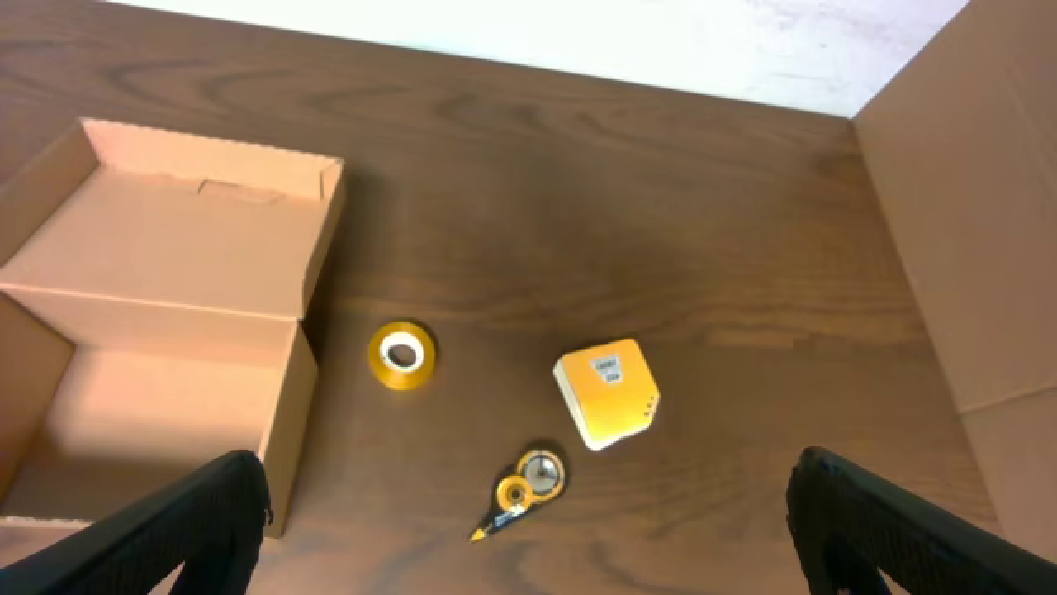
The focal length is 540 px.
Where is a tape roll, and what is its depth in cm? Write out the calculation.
Pixel: (402, 374)
Opposite edges: (369, 356), (435, 356)
Apparent size = 435 - 369 = 66 px
True size ~ 5.5 cm
Depth = focal length * true size / apparent size = 540 * 5.5 / 66 = 45.0 cm
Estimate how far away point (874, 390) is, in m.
0.544
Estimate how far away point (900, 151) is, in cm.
64.8
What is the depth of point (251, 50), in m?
0.587
